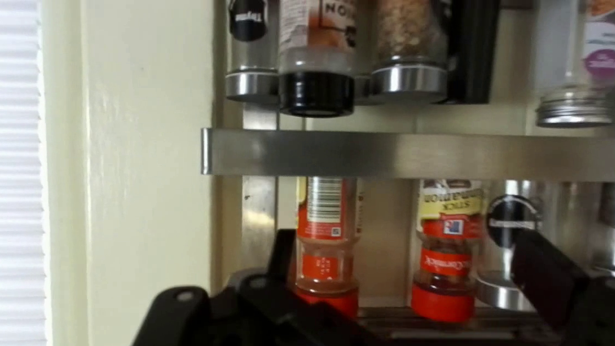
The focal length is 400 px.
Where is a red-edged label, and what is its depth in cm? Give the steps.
Location: (454, 226)
Endpoints: (422, 225), (480, 227)
Size in pixels = √((480 − 422)² + (227 − 225)²) = 58 px
True size ≈ 3.4 cm
Depth = focal length × true size / size in pixels = 400 × 3.4 / 58 = 23.4 cm
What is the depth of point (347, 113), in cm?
22.8
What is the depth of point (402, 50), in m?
0.217
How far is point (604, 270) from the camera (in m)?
0.278
